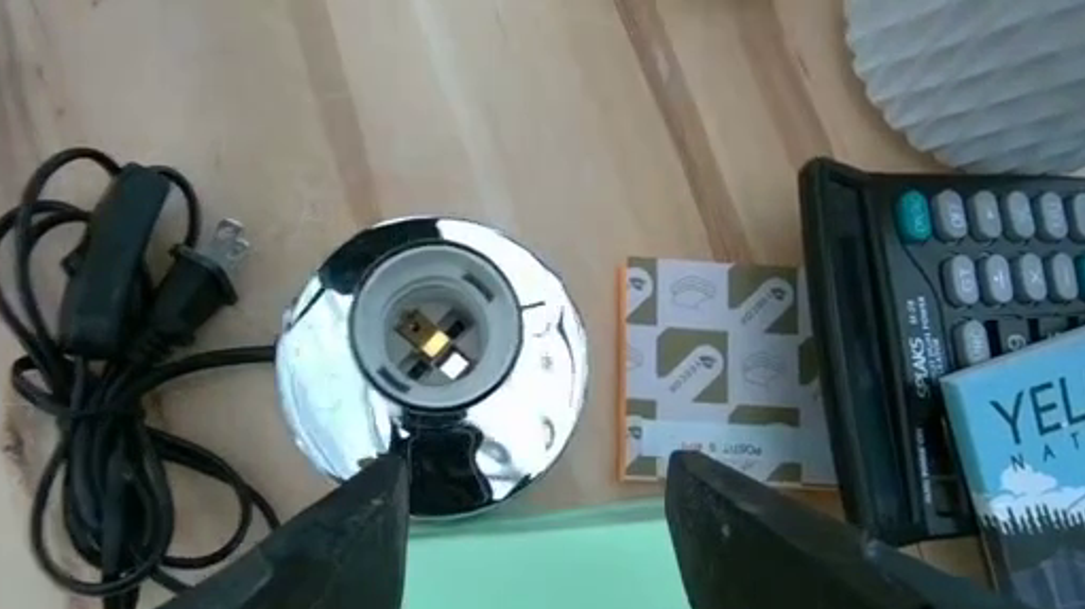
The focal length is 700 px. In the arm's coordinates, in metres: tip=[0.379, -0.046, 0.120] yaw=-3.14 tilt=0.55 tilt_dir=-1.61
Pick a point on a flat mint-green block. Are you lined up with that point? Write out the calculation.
Flat mint-green block: at (529, 573)
Going straight down, the gripper lands at: (499, 509)
Offset right in the picture: about 0.006 m
Offset up in the picture: about -0.017 m
Picture right, in the arm's axes = (cos(yaw), sin(yaw)) = (cos(-3.14), sin(-3.14)) = (-1.000, -0.002)
Picture up, in the arm's axes = (-sin(yaw), cos(yaw)) = (0.002, -1.000)
Move = offset right * picture right + offset up * picture up = 0.006 * (-1.000, -0.002) + (-0.017) * (0.002, -1.000) = (-0.006, 0.017) m
New position = tip + move = (0.379, -0.046) + (-0.006, 0.017) = (0.373, -0.029) m
Length of the move = sqrt((-0.006)^2 + 0.017^2) = 0.018 m
Lined up (within 0.02 m)? 0.018 < 0.02, so yes
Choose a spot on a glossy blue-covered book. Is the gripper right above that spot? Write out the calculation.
Glossy blue-covered book: at (1073, 444)
Going straight down, the gripper lands at: (499, 509)
Offset right in the picture: about 0.170 m
Offset up in the picture: about 0.020 m
Picture right, in the arm's axes = (cos(yaw), sin(yaw)) = (cos(-3.14), sin(-3.14)) = (-1.000, -0.002)
Picture up, in the arm's axes = (-sin(yaw), cos(yaw)) = (0.002, -1.000)
Move = offset right * picture right + offset up * picture up = 0.170 * (-1.000, -0.002) + 0.020 * (0.002, -1.000) = (-0.170, -0.020) m
New position = tip + move = (0.379, -0.046) + (-0.170, -0.020) = (0.209, -0.066) m
Length of the move = sqrt((-0.170)^2 + (-0.020)^2) = 0.171 m
Lined up (within 0.02 m)? 0.171 >= 0.02, so no
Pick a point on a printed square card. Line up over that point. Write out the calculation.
Printed square card: at (720, 372)
Going straight down, the gripper lands at: (499, 509)
Offset right in the picture: about 0.074 m
Offset up in the picture: about 0.046 m
Picture right, in the arm's axes = (cos(yaw), sin(yaw)) = (cos(-3.14), sin(-3.14)) = (-1.000, -0.002)
Picture up, in the arm's axes = (-sin(yaw), cos(yaw)) = (0.002, -1.000)
Move = offset right * picture right + offset up * picture up = 0.074 * (-1.000, -0.002) + 0.046 * (0.002, -1.000) = (-0.074, -0.046) m
New position = tip + move = (0.379, -0.046) + (-0.074, -0.046) = (0.305, -0.092) m
Length of the move = sqrt((-0.074)^2 + (-0.046)^2) = 0.087 m
Lined up before moving (within 0.02 m)? 0.087 >= 0.02, so no
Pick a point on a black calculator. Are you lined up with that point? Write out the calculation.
Black calculator: at (967, 253)
Going straight down, the gripper lands at: (499, 509)
Offset right in the picture: about 0.150 m
Offset up in the picture: about 0.082 m
Picture right, in the arm's axes = (cos(yaw), sin(yaw)) = (cos(-3.14), sin(-3.14)) = (-1.000, -0.002)
Picture up, in the arm's axes = (-sin(yaw), cos(yaw)) = (0.002, -1.000)
Move = offset right * picture right + offset up * picture up = 0.150 * (-1.000, -0.002) + 0.082 * (0.002, -1.000) = (-0.150, -0.082) m
New position = tip + move = (0.379, -0.046) + (-0.150, -0.082) = (0.229, -0.128) m
Length of the move = sqrt((-0.150)^2 + (-0.082)^2) = 0.171 m
Lined up (within 0.02 m)? 0.171 >= 0.02, so no
